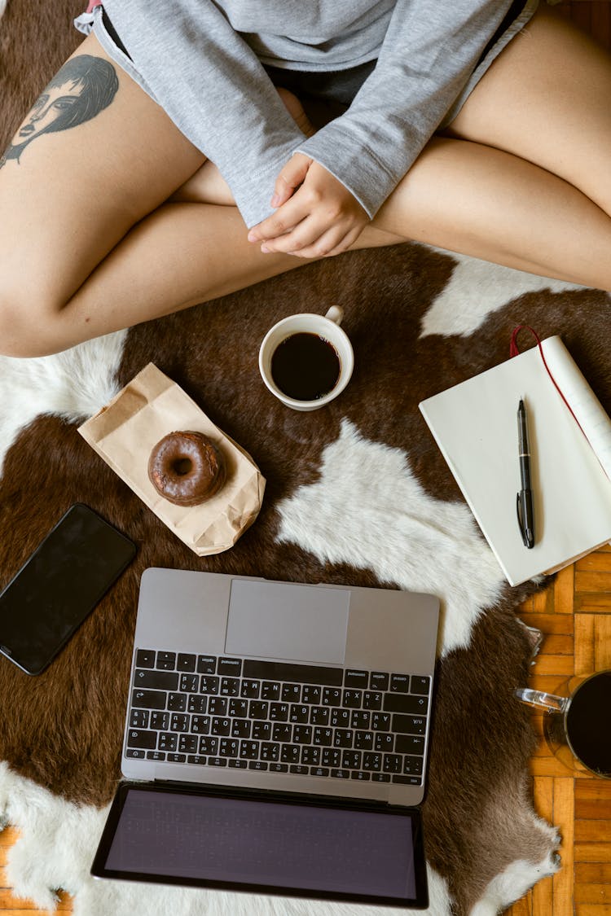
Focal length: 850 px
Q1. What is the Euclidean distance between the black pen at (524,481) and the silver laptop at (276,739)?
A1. Roughly 353 mm.

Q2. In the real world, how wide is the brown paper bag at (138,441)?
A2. The brown paper bag at (138,441): about 105 mm.

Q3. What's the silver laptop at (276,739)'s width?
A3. Around 305 mm across.

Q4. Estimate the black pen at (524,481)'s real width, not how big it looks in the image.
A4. About 9 mm, judging by the image.

